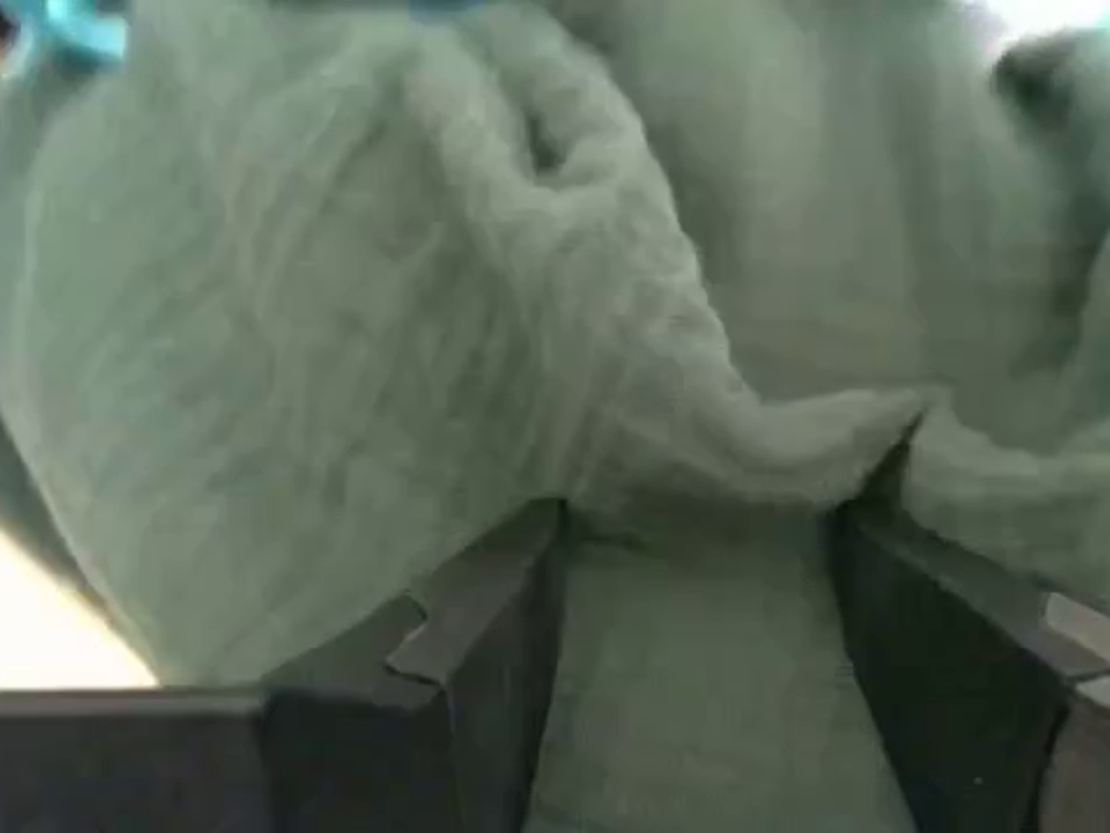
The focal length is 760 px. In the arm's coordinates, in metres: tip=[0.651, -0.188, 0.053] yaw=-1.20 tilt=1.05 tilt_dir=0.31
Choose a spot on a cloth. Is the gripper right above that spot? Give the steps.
Cloth: at (701, 496)
Going straight down, the gripper lands at: (701, 545)
Offset right in the image ≈ -0.003 m
Offset up in the image ≈ -0.002 m
Image right, in the arm's axes = (cos(yaw), sin(yaw)) = (cos(-1.20), sin(-1.20)) = (0.362, -0.932)
Image up, in the arm's axes = (-sin(yaw), cos(yaw)) = (0.932, 0.362)
Move = offset right × image right + offset up × image up = -0.003 × (0.362, -0.932) + (-0.002) × (0.932, 0.362) = (-0.003, 0.002) m
Goal = tip + move = (0.651, -0.188) + (-0.003, 0.002) = (0.648, -0.186) m
Length of the move = √((-0.003)² + 0.002²) = 0.004 m
Lined up (within 0.02 m)? 0.004 < 0.02, so yes
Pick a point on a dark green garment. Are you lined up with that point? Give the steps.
Dark green garment: at (655, 278)
Going straight down, the gripper lands at: (701, 545)
Offset right in the image ≈ -0.012 m
Offset up in the image ≈ 0.014 m
Image right, in the arm's axes = (cos(yaw), sin(yaw)) = (cos(-1.20), sin(-1.20)) = (0.362, -0.932)
Image up, in the arm's axes = (-sin(yaw), cos(yaw)) = (0.932, 0.362)
Move = offset right × image right + offset up × image up = -0.012 × (0.362, -0.932) + 0.014 × (0.932, 0.362) = (0.009, 0.016) m
Goal = tip + move = (0.651, -0.188) + (0.009, 0.016) = (0.660, -0.172) m
Length of the move = √(0.009² + 0.016²) = 0.018 m
Lined up (within 0.02 m)? 0.018 < 0.02, so yes
